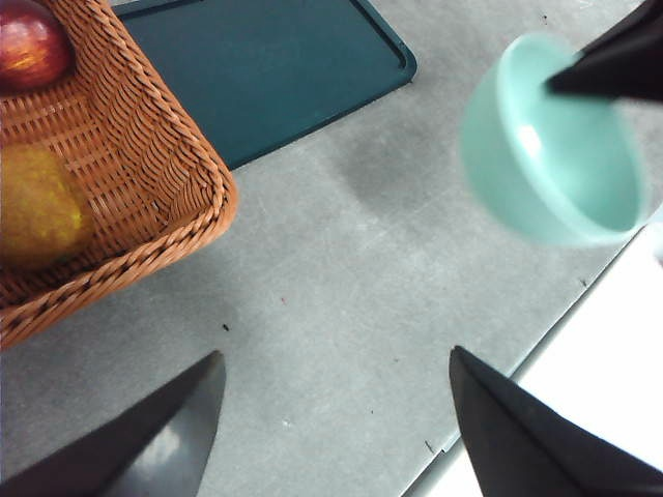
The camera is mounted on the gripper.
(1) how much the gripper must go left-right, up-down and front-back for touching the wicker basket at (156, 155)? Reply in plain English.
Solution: About 11.7 cm to the left, 2.2 cm up and 19.7 cm forward.
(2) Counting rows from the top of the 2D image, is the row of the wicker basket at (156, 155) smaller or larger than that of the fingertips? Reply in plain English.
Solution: The row number is smaller for the wicker basket at (156, 155).
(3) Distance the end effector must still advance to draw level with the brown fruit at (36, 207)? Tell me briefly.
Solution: Something like 13.0 cm.
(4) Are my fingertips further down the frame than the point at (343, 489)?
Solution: No.
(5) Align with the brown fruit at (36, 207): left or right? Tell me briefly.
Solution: Left, no doubt.
